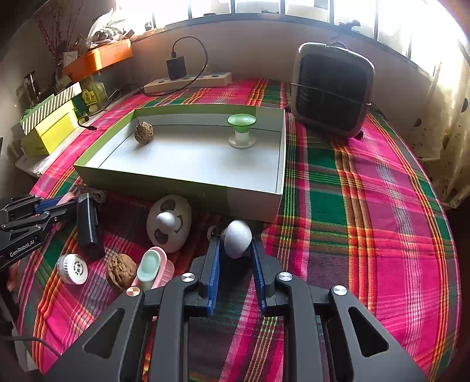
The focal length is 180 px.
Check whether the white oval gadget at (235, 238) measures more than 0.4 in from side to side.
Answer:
Yes
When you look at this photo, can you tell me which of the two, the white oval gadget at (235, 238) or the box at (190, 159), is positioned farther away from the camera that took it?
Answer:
The box
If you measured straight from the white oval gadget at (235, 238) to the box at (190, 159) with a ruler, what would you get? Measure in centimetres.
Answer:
About 12.3 cm
